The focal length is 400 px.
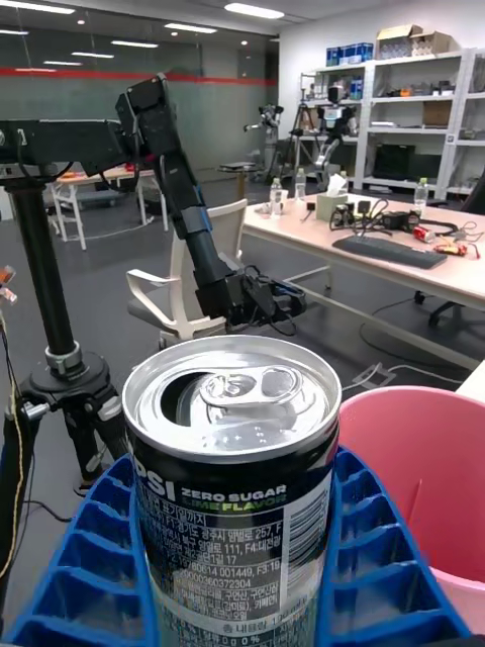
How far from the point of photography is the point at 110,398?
1.726ft

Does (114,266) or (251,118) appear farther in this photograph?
(251,118)

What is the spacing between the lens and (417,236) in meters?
1.779

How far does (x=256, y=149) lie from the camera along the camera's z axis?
767.3cm

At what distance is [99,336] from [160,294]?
3.191 ft

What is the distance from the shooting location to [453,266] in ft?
4.835

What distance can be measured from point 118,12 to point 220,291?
24.048 ft

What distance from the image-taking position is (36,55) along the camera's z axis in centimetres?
557.8

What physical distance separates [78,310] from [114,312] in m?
0.306

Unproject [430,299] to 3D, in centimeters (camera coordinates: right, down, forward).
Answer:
(149.0, -20.2, 309.1)

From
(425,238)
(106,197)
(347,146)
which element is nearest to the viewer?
(425,238)

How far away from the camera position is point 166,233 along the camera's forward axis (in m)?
4.847

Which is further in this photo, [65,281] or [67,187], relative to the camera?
[67,187]

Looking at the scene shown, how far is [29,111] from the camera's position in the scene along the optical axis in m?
5.681

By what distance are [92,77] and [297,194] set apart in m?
5.183

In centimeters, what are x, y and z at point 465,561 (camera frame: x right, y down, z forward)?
(19.2, 20.1, 33.5)

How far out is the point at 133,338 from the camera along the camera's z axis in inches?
102.61
